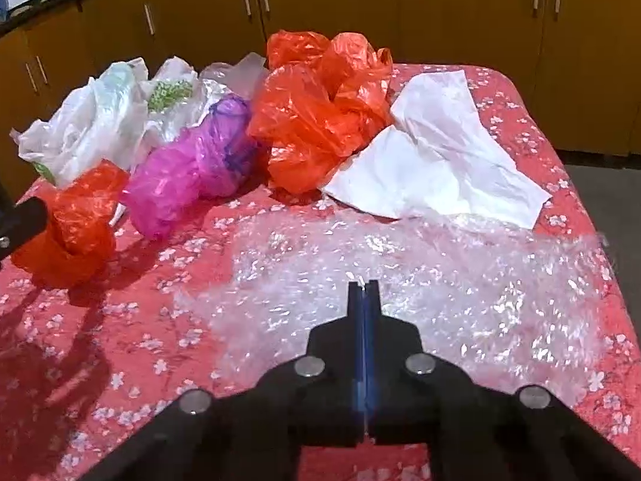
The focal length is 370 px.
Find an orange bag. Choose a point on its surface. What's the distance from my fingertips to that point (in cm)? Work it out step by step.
Where the fingertips would meet: at (365, 303), depth: about 12.9 cm
Orange bag: at (319, 108), depth: about 22.5 cm
Forward = object depth - fingertip depth = 22.5 - 12.9 = 9.6 cm
Right of the fingertips: about -2.8 cm
Down from the fingertips: about -9.6 cm
Distance = sqrt(forward^2 + right^2 + down^2) = sqrt(9.6^2 + (-2.8)^2 + (-9.6)^2) = 13.9 cm
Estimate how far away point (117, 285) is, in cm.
19.0
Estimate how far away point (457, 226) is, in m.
0.18
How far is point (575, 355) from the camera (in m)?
0.14
